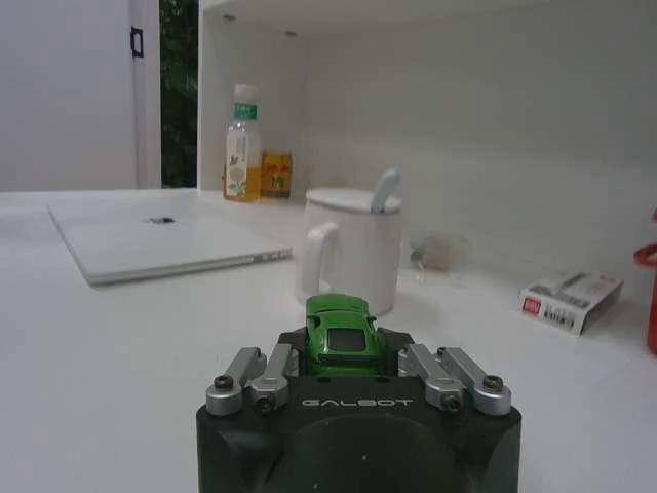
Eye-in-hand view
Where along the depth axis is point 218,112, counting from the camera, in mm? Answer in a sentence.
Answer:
The camera sees point 218,112 at a depth of 800 mm.
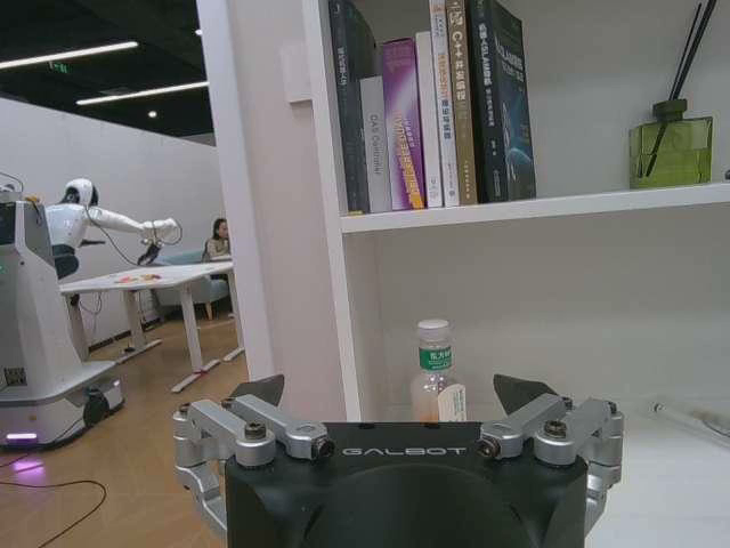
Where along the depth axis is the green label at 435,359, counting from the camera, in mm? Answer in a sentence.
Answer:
The camera sees the green label at 435,359 at a depth of 552 mm.
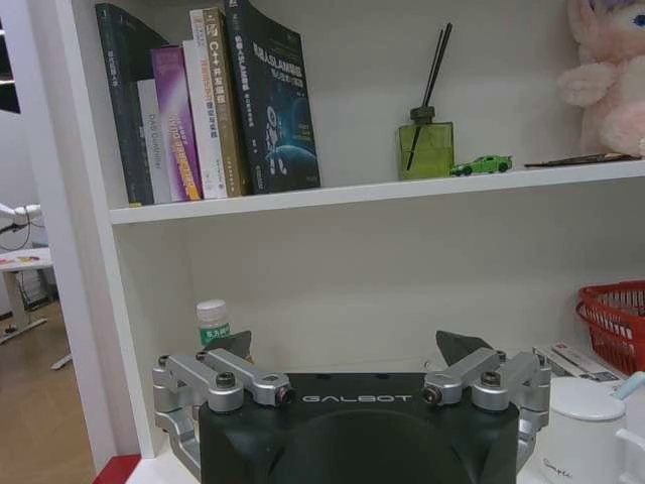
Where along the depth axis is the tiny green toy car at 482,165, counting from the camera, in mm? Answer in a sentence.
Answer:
The camera sees the tiny green toy car at 482,165 at a depth of 512 mm.
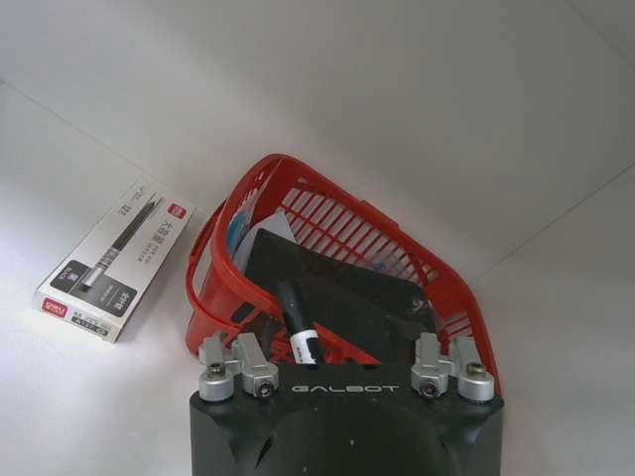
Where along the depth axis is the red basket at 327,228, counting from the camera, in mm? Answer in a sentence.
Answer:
The camera sees the red basket at 327,228 at a depth of 382 mm.
